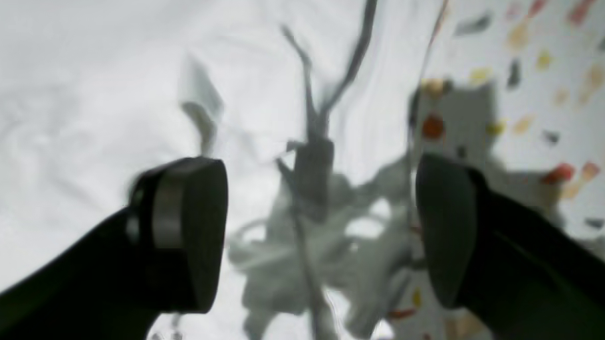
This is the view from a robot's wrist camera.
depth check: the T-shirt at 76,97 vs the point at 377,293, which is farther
T-shirt at 76,97

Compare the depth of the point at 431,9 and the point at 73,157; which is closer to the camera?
point at 431,9

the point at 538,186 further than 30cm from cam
no

